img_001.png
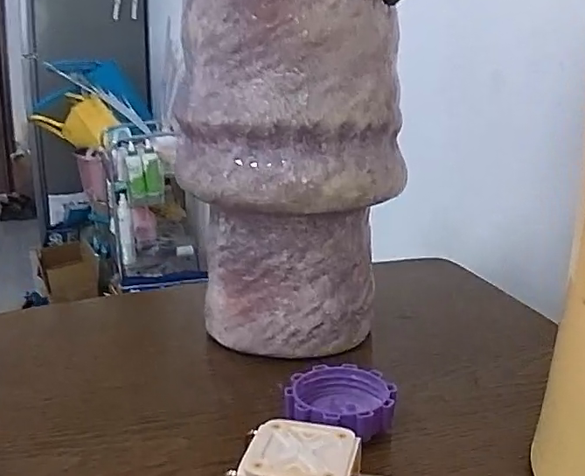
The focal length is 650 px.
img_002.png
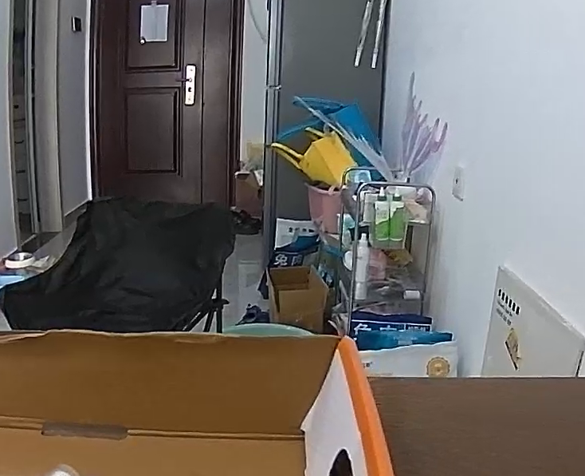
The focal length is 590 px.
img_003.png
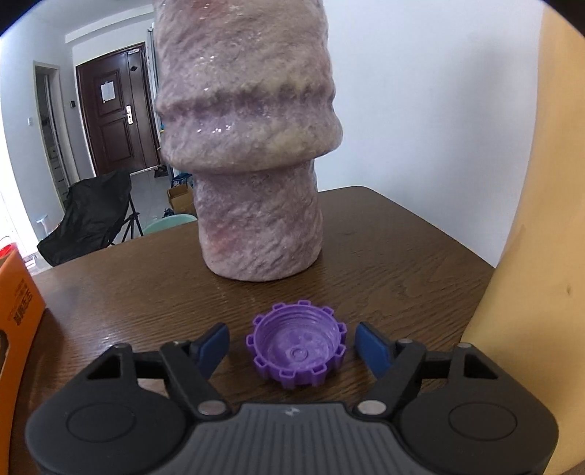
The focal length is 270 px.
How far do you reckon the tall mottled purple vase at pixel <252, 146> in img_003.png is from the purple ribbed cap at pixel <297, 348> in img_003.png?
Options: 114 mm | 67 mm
114 mm
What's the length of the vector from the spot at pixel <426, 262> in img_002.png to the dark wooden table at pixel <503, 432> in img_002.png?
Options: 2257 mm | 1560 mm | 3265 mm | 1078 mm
1560 mm
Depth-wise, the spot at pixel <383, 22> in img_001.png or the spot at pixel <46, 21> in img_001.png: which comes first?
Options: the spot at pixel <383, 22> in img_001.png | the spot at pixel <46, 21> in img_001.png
the spot at pixel <383, 22> in img_001.png
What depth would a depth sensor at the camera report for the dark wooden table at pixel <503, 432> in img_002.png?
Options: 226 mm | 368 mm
368 mm
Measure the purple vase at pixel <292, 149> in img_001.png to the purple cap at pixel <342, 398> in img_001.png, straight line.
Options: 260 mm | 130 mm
130 mm
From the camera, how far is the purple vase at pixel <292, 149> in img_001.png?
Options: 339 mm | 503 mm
339 mm
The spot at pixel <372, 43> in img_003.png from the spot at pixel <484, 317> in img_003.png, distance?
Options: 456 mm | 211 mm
456 mm
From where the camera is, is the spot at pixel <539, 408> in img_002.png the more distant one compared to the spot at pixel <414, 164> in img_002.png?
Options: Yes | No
No
